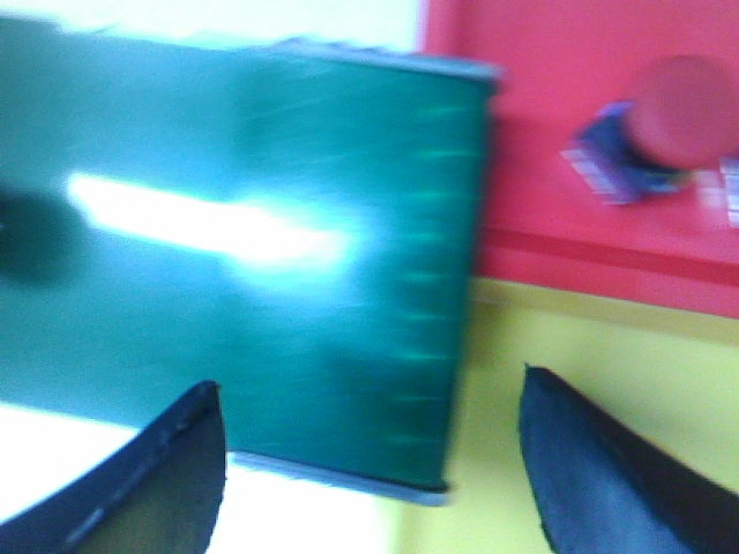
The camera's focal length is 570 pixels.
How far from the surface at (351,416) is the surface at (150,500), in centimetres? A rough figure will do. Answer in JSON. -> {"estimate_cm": 13}
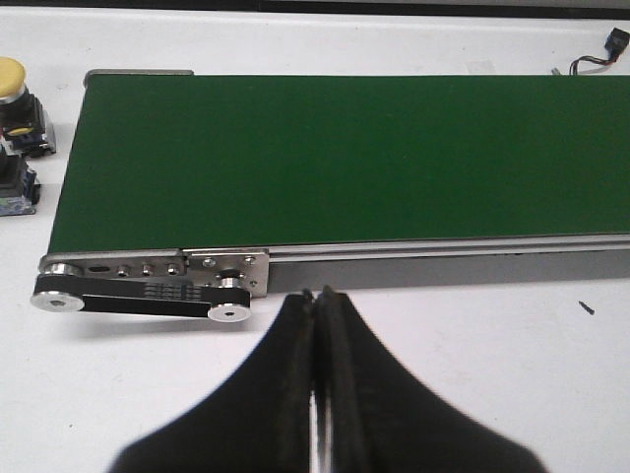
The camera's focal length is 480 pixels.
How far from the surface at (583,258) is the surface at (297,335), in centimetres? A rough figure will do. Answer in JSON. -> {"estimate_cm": 37}
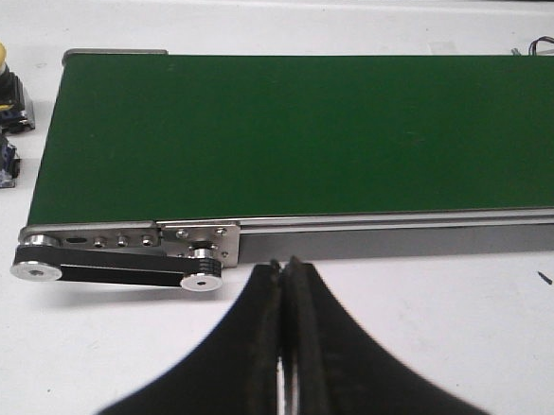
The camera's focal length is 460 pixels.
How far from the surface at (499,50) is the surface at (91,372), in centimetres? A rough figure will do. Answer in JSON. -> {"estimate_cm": 50}
